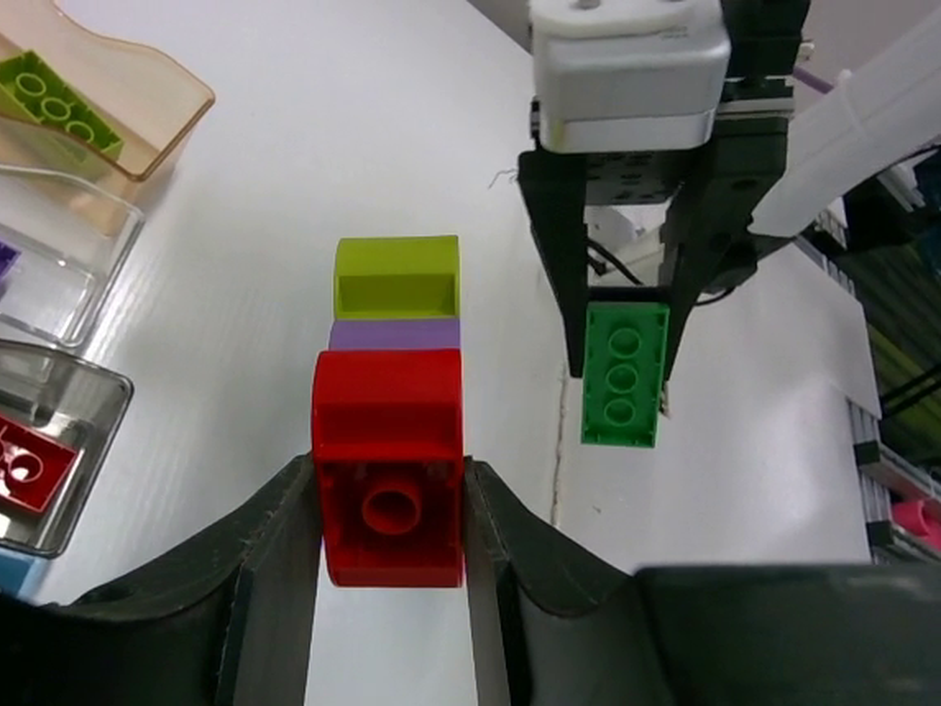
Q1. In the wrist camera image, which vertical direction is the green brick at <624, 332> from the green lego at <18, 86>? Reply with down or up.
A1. Down.

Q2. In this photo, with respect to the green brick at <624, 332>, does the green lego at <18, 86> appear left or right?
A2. Left.

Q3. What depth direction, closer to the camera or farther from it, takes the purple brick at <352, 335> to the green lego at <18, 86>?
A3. Farther.

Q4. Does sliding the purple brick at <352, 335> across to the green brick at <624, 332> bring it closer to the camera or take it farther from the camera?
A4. Farther.

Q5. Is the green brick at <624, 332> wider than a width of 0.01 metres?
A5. Yes.

